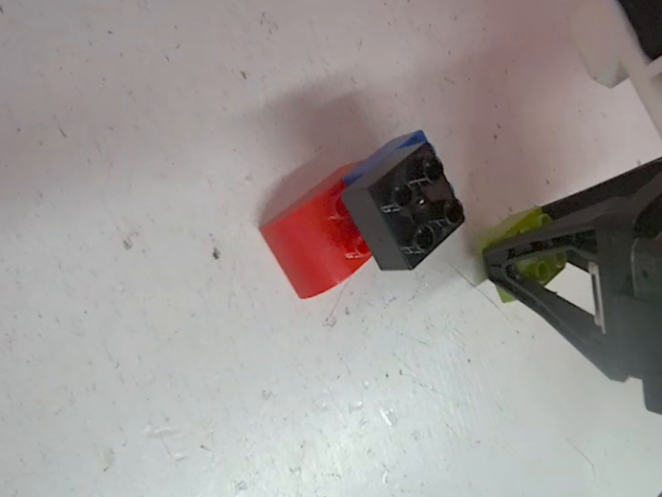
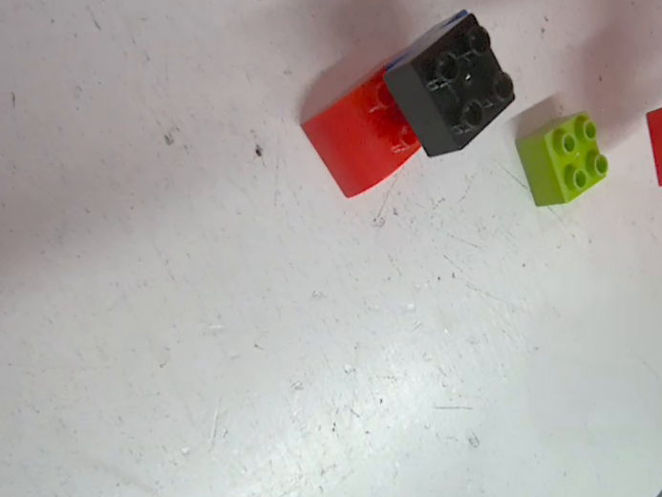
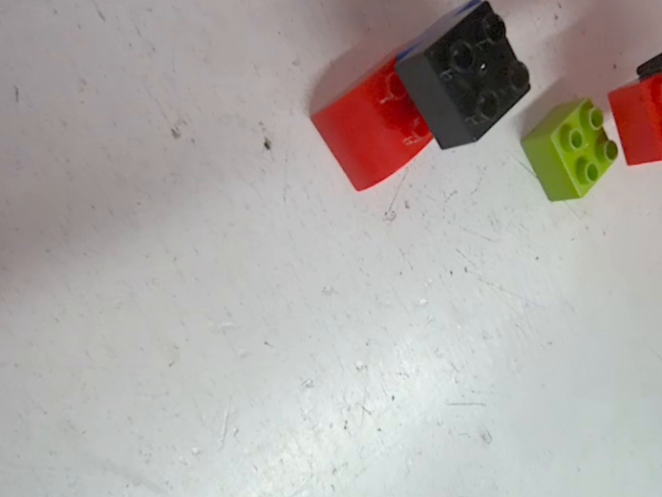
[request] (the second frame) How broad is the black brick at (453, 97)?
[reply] 3.8 centimeters
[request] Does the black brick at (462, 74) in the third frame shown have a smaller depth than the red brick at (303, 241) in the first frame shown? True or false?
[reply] True
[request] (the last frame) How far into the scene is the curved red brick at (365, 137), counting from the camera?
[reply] 22.8 centimeters
